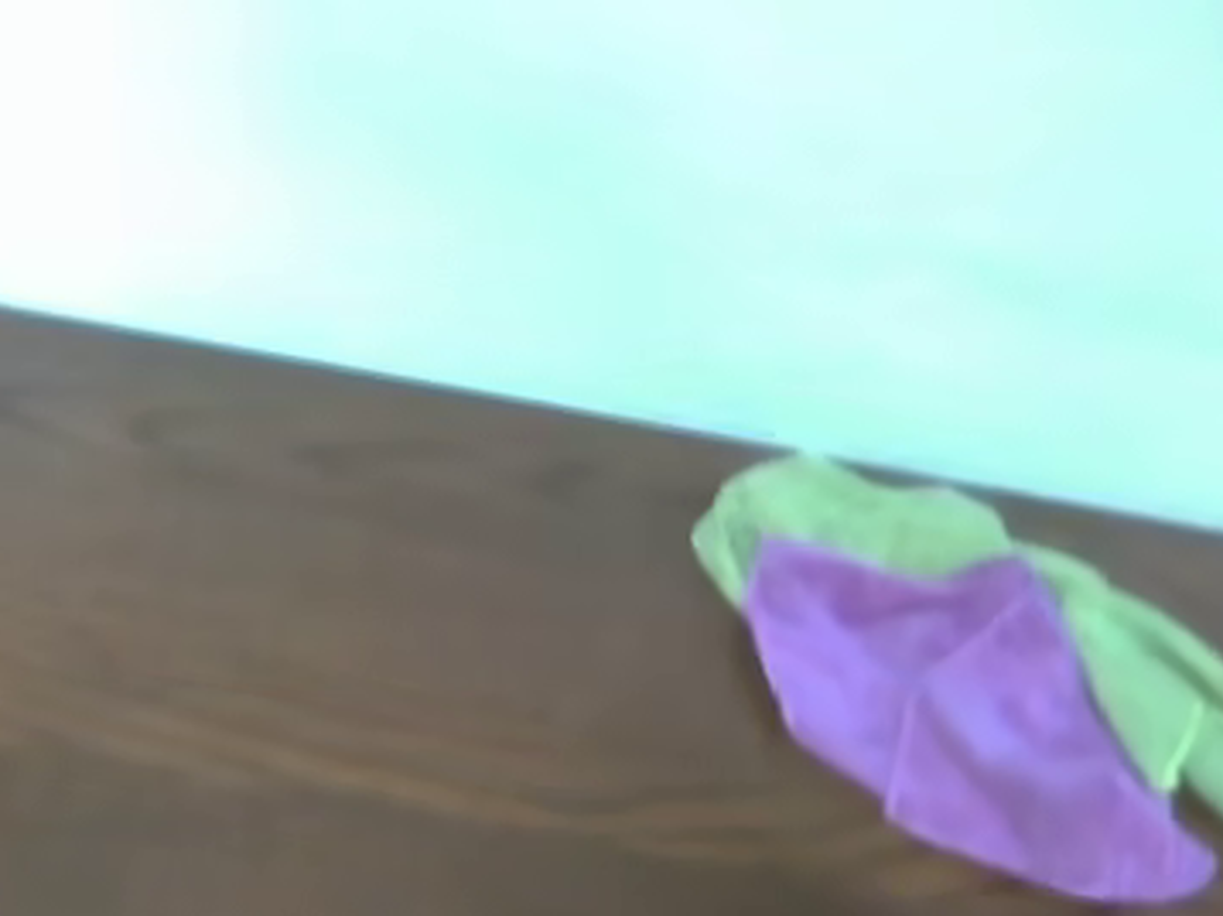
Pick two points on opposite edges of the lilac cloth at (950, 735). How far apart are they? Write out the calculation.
Actual size ≈ 12.2 cm
Edges: (869, 786), (1075, 658)
Size in pixels = √((1075 - 869)² + (786 - 658)²) = 243 px
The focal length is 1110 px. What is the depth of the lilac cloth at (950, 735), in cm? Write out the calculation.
Depth = focal length · actual size / size in pixels = 1110 · 12.2 / 243 = 55.7 cm
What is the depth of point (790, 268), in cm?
69.5
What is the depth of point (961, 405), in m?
0.739
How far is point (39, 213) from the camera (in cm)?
70.2
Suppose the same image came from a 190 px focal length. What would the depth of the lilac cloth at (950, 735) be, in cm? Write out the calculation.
Depth = focal length · actual size / size in pixels = 190 · 12.2 / 243 = 9.5 cm
